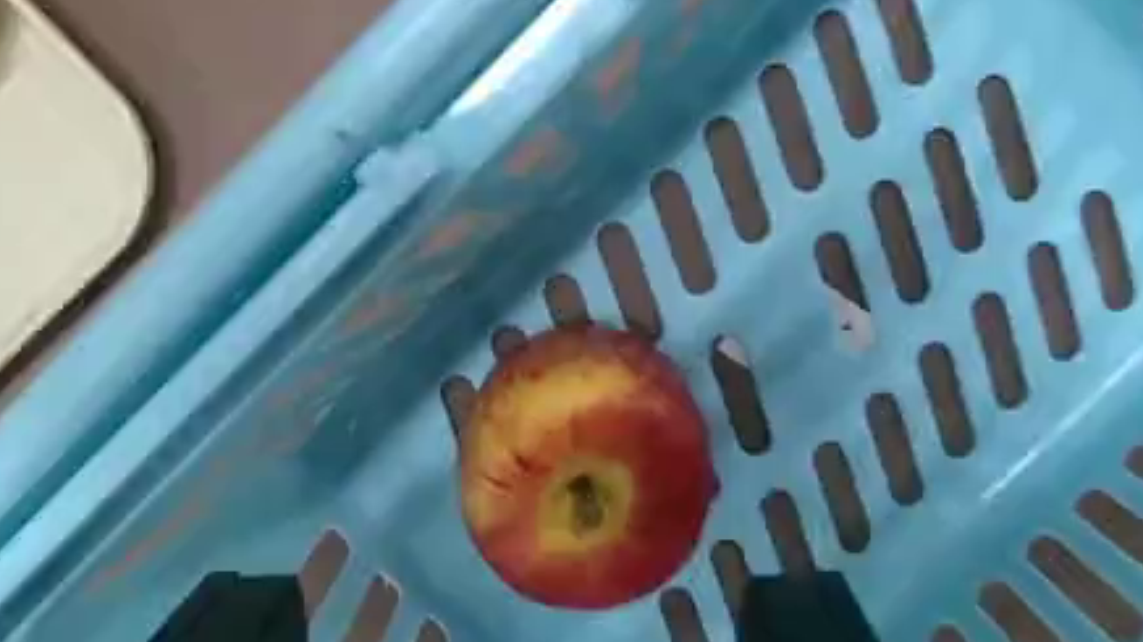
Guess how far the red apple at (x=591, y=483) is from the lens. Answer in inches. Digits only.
9.8
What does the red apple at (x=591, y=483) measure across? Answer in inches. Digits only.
2.5
